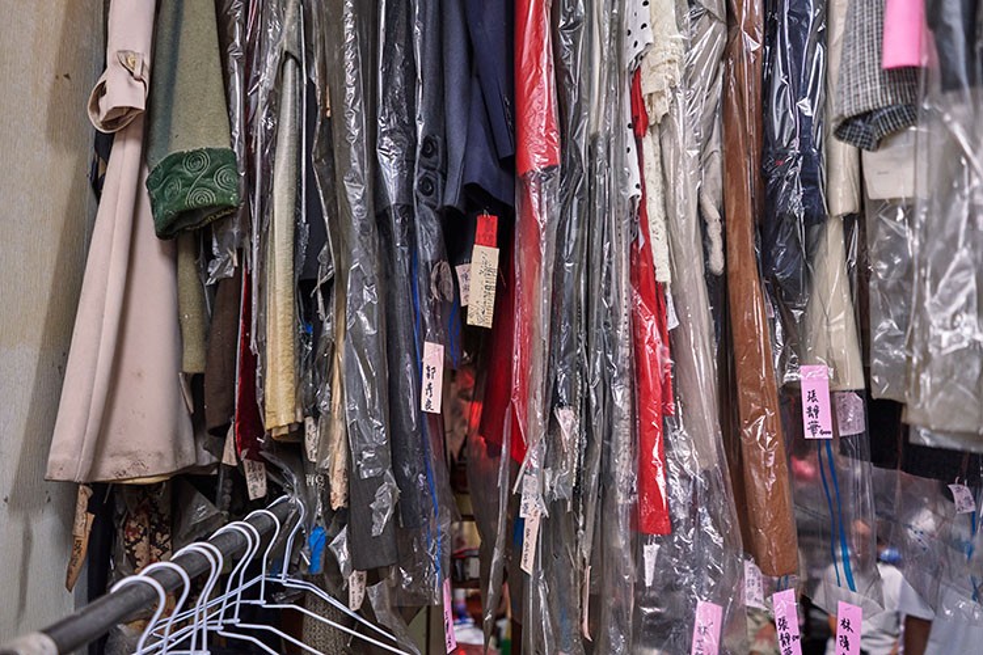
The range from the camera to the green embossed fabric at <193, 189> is 872 mm.
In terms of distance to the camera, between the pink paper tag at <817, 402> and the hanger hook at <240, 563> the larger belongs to the pink paper tag.
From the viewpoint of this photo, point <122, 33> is 895 mm away.
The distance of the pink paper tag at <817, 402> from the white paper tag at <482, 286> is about 450 mm.
